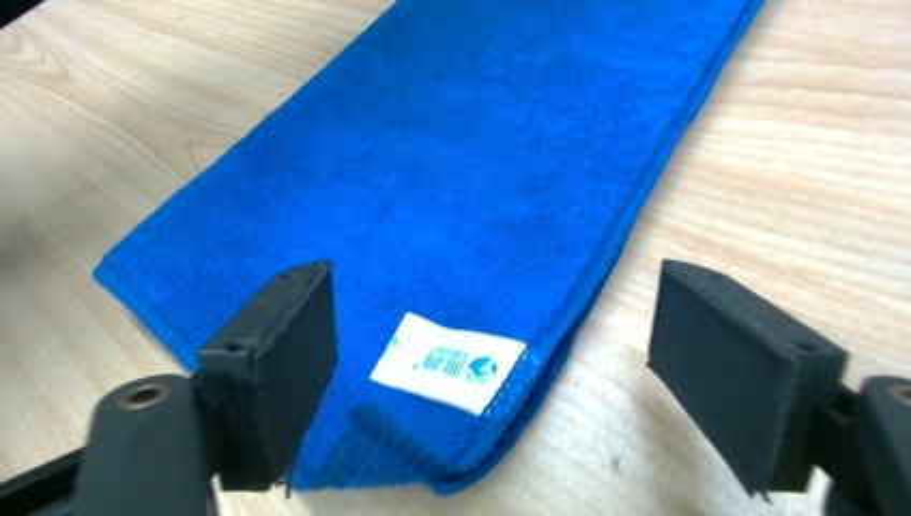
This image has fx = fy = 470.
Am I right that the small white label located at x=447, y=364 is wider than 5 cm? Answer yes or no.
no

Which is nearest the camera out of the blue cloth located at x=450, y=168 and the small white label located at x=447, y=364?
the small white label

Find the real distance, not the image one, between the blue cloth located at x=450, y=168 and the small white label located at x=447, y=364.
The distance is about 7.1 cm.

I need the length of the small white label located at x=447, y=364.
around 3.4 cm

